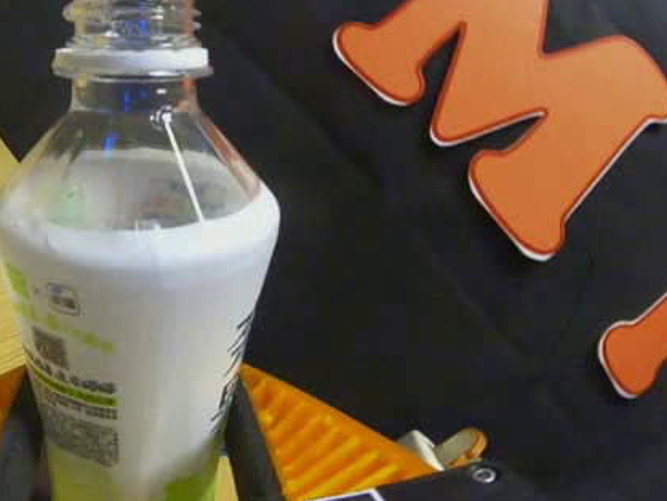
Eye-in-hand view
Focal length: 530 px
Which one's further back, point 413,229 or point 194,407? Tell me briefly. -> Probably point 413,229.
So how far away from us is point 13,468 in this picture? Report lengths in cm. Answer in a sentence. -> I'd say 8.9 centimetres.
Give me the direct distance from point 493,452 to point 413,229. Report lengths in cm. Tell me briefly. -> ~31.2 centimetres
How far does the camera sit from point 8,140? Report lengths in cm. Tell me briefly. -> 47.7 centimetres.
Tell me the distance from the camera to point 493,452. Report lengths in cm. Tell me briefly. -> 53.9 centimetres or so.
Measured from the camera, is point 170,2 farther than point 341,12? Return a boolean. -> false
